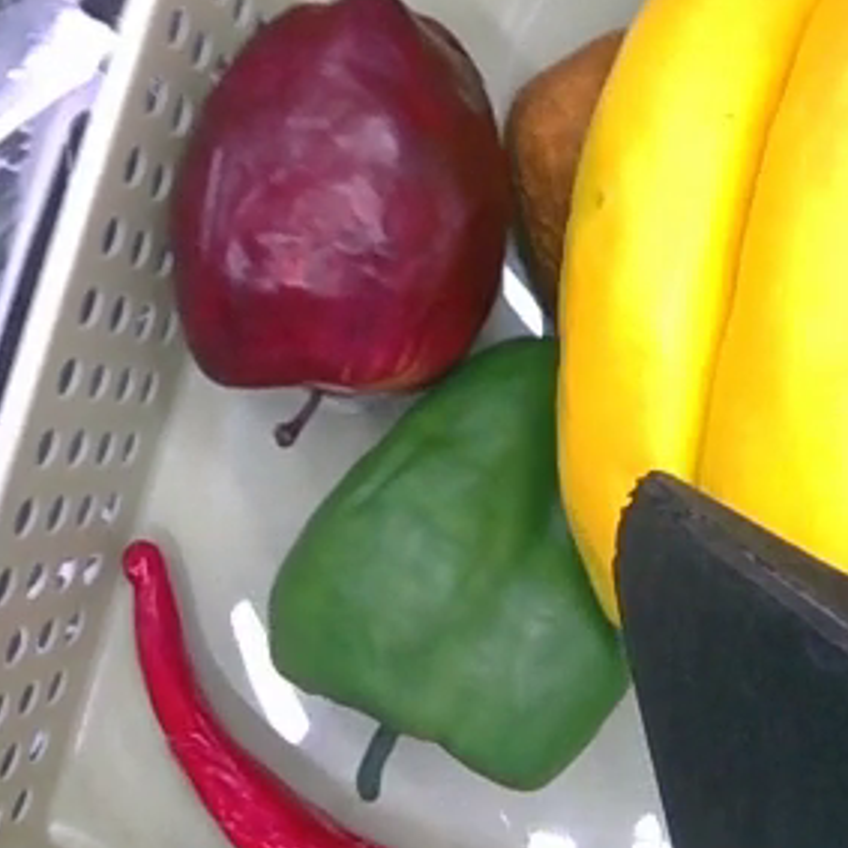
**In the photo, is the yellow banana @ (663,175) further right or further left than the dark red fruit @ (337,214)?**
Right

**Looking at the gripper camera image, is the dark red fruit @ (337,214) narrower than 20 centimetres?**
Yep

